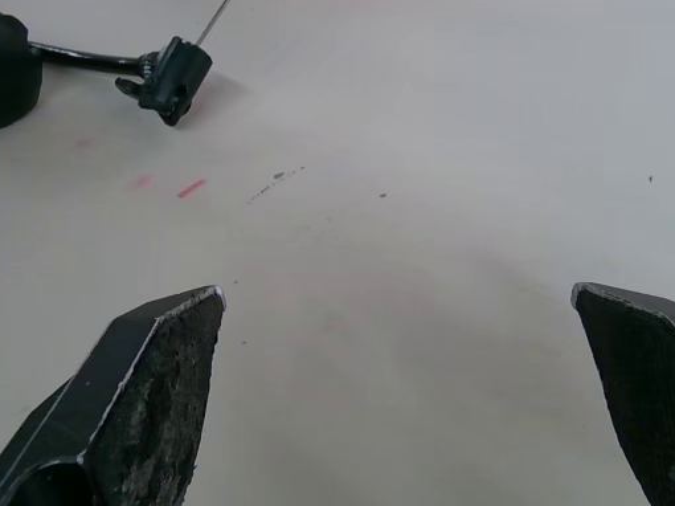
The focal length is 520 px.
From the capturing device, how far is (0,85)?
20.0 centimetres

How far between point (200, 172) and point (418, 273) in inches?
3.40

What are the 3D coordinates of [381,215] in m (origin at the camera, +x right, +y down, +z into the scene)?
(0.014, -0.012, 0.169)

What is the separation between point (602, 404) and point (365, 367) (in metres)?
0.055

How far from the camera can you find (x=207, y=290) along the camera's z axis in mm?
94

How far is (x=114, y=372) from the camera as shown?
0.064m

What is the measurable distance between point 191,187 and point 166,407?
119mm

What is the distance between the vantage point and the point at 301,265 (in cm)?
15.6

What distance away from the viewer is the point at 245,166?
0.613 feet

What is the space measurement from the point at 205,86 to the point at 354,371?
145 mm

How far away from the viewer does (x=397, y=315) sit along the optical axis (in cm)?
14.1

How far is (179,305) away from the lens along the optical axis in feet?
0.268

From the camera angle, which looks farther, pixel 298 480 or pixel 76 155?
pixel 76 155

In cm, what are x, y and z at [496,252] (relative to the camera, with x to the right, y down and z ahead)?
(4.7, 0.0, 15.3)

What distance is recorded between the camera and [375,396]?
0.123 metres

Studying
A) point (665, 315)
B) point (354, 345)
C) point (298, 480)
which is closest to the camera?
point (665, 315)

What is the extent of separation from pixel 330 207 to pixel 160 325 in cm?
10.5

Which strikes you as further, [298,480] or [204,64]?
[204,64]

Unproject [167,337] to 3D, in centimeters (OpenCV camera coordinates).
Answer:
(-2.5, 1.2, 7.5)

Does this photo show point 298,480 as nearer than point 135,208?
Yes

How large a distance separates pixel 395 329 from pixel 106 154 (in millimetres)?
126

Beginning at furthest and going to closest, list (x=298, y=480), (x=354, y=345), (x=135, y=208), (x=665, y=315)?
(x=135, y=208)
(x=354, y=345)
(x=298, y=480)
(x=665, y=315)

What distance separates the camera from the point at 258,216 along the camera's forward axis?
170 millimetres
